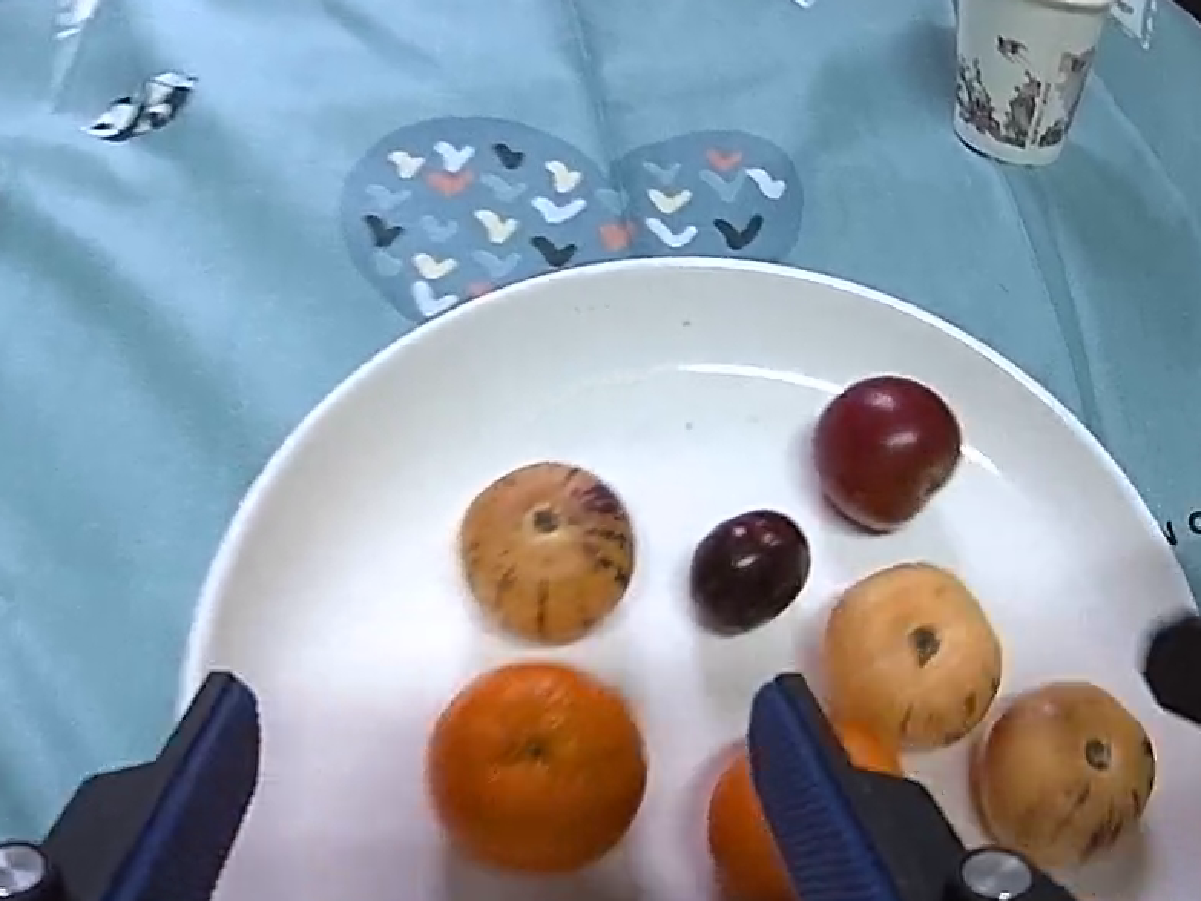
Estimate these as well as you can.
Query: Select the object that is smaller in real life: the paper cup or the smaller dark plum @ 749,568.
[A] the paper cup
[B] the smaller dark plum
Result: B
Query: Versus the speckled tan fruit @ 545,551, is the paper cup further right or further left in the image?
[A] right
[B] left
Result: A
Query: The red plum @ 885,452: which way does the speckled tan fruit @ 545,551 have to move to get there, right or left?
[A] right
[B] left
Result: A
Query: The speckled tan fruit @ 545,551 narrower than 8 cm?
[A] Yes
[B] No
Result: A
